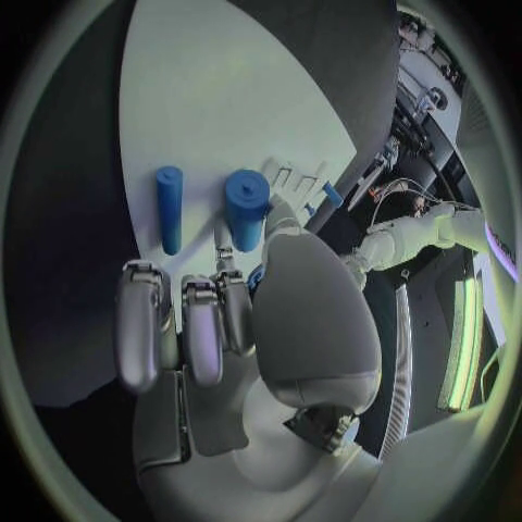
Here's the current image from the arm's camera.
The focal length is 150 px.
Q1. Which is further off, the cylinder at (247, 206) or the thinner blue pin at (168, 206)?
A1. The cylinder.

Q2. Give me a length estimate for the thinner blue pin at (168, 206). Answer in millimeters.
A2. 49mm.

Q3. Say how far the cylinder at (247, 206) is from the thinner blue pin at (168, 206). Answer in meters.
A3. 0.052m.

